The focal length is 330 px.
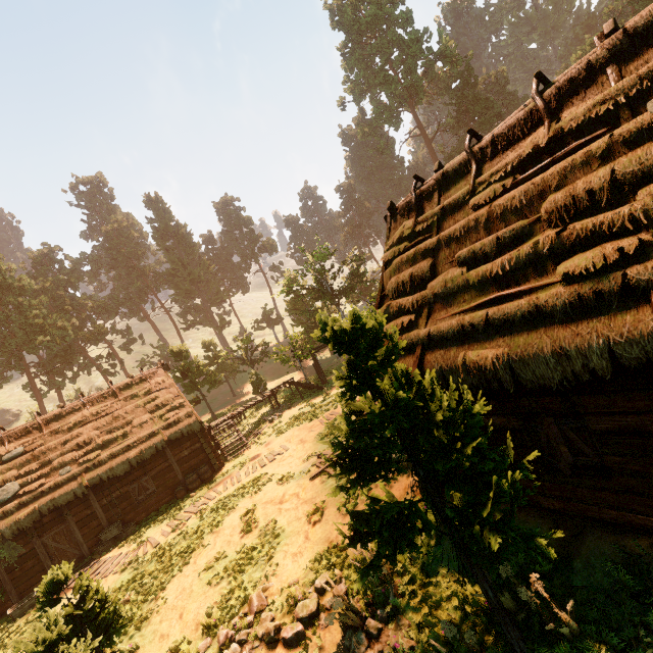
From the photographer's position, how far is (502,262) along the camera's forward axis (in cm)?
637

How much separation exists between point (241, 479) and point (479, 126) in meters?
57.5

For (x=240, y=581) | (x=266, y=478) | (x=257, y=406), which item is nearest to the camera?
(x=240, y=581)

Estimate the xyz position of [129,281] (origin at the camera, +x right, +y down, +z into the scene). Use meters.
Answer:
(-32.39, -7.45, 53.56)

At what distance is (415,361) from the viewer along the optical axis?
736 cm

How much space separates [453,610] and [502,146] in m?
10.00

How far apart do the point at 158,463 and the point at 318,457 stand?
10587mm

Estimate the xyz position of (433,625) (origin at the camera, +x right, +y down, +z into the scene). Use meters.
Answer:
(2.06, 5.79, 6.31)

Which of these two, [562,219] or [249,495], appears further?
[249,495]

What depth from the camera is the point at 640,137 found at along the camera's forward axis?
16.6ft

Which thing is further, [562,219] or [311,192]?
[311,192]

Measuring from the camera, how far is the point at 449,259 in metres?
7.94

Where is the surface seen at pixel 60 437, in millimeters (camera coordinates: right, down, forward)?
(-15429, 6426, 18953)

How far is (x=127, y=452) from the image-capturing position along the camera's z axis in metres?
18.4

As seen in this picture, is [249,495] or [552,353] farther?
[249,495]

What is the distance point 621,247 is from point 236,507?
15285 millimetres

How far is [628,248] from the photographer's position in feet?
14.7

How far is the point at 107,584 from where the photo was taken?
42.5 feet

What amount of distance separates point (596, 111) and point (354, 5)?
213 ft

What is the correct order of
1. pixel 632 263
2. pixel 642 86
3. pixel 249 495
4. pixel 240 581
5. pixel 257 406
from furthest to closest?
1. pixel 257 406
2. pixel 249 495
3. pixel 240 581
4. pixel 642 86
5. pixel 632 263

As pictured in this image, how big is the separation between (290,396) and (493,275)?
25072 millimetres

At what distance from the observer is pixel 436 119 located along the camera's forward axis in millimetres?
72000

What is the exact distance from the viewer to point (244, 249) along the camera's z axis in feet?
215
